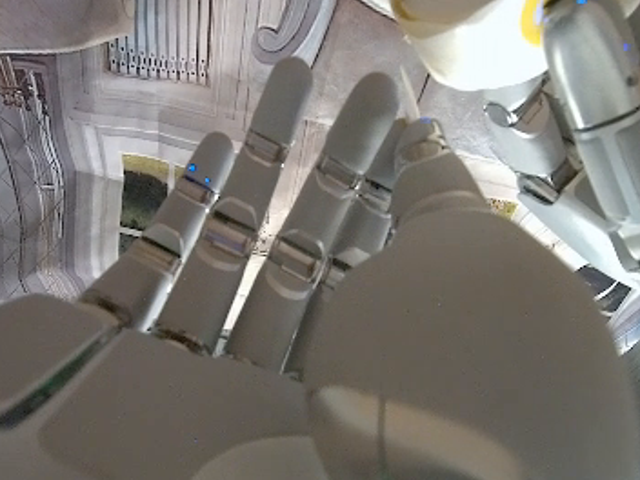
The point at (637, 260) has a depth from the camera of 0.136 metres.
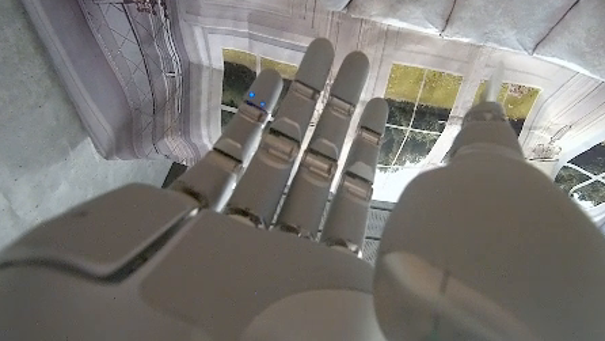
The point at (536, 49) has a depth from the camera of 0.539 metres.
